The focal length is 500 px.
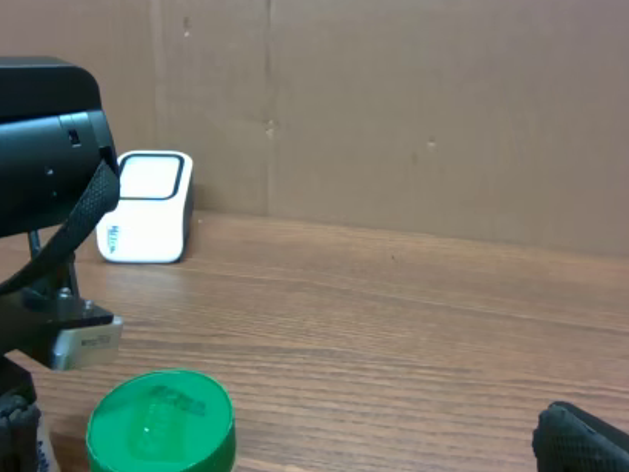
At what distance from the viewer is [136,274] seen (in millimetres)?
505

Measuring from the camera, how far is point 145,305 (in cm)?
45.4

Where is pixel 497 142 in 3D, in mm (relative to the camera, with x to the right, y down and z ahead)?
(207, -106, 572)

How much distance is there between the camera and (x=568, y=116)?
548 mm

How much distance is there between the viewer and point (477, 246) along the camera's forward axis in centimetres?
60.3

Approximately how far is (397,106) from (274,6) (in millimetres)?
176

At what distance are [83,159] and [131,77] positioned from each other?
0.475 metres

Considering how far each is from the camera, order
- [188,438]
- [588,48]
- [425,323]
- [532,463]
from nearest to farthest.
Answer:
[188,438] < [532,463] < [425,323] < [588,48]

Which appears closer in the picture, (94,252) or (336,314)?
(336,314)

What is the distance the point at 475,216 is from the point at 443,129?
11.4 centimetres

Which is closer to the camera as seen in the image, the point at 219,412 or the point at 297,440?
the point at 219,412

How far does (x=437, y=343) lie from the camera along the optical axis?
42.6cm

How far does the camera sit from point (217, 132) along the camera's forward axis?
623 mm

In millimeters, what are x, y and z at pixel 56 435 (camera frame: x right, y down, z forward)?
(-167, 129, 313)

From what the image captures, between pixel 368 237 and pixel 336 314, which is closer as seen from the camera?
pixel 336 314

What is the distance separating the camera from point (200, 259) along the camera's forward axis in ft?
1.773

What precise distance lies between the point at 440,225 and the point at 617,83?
0.236 m

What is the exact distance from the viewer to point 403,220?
2.062ft

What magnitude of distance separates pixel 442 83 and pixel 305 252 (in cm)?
24.1

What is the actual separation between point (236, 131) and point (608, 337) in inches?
17.87

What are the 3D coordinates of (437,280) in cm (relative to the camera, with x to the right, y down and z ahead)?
(12.8, 4.7, 52.3)

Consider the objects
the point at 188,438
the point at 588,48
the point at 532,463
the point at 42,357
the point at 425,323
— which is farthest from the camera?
the point at 588,48

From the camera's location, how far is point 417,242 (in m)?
0.608
